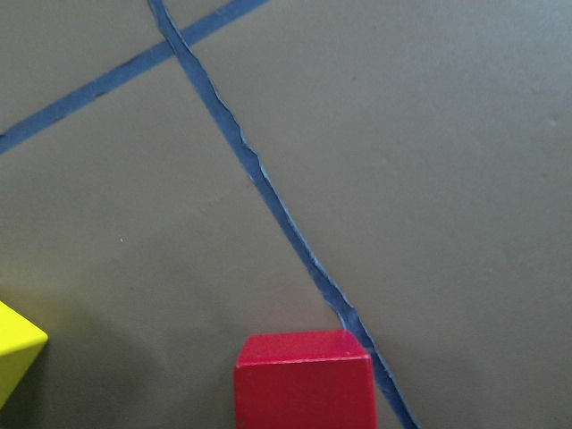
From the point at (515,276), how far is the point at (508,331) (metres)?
0.026 metres
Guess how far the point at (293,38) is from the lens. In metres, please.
0.215 metres
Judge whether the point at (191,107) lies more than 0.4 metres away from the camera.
No
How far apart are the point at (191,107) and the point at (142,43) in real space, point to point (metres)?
0.043 metres
